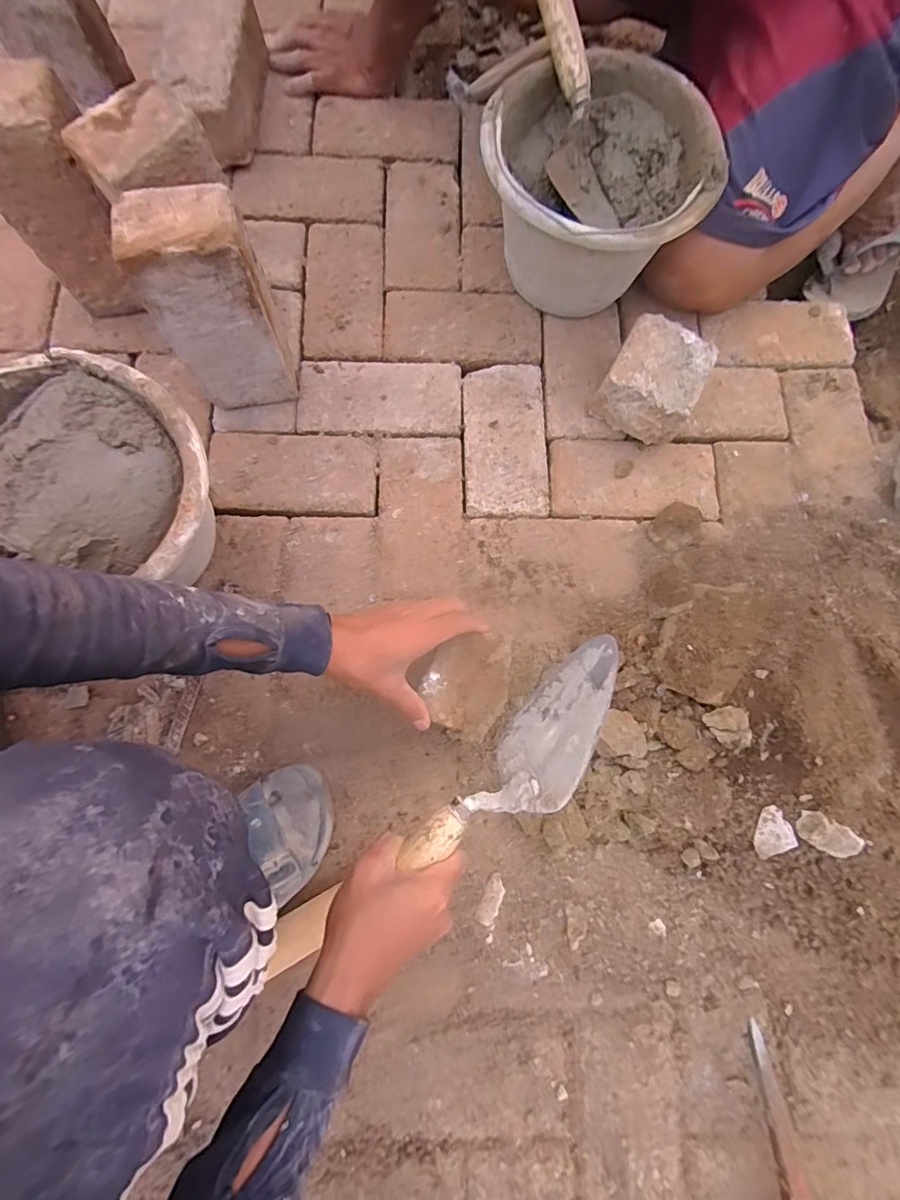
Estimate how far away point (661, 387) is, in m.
0.553
